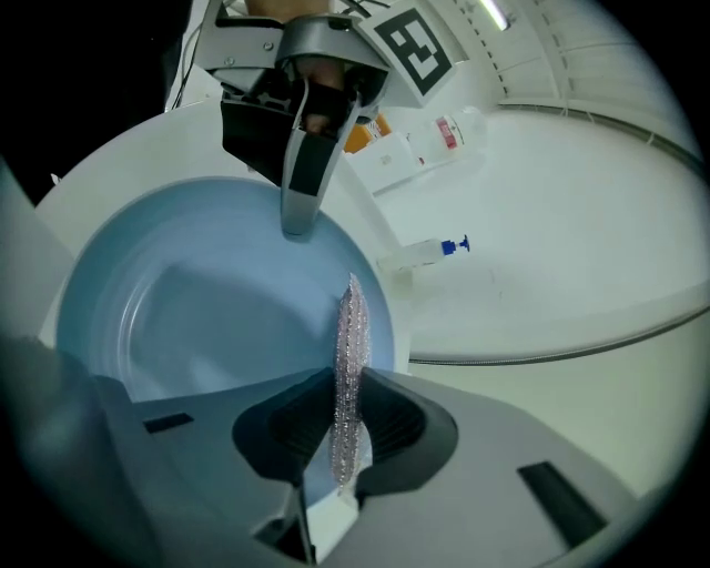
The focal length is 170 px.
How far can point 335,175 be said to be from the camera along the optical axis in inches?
12.46

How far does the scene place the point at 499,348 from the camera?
29.9 centimetres

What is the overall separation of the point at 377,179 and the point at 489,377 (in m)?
1.126

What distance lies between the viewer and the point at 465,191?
1.832ft

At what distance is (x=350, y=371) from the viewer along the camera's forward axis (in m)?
0.101

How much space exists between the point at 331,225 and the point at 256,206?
0.200 feet

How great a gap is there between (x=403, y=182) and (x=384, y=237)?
76.7 cm

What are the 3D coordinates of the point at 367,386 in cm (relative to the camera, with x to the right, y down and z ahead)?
(1.0, 6.3, 9.2)

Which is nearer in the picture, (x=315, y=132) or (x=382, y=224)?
(x=315, y=132)

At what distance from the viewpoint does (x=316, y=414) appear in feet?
0.263

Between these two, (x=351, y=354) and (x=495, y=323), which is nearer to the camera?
(x=351, y=354)

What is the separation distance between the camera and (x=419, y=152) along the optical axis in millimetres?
800

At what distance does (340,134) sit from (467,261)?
1.374ft

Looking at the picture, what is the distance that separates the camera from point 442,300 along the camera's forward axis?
352 mm

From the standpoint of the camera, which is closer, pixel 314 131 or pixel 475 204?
pixel 314 131

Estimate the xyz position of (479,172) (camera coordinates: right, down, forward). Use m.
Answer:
(0.597, -0.520, 0.584)

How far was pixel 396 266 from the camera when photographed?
1.206 feet
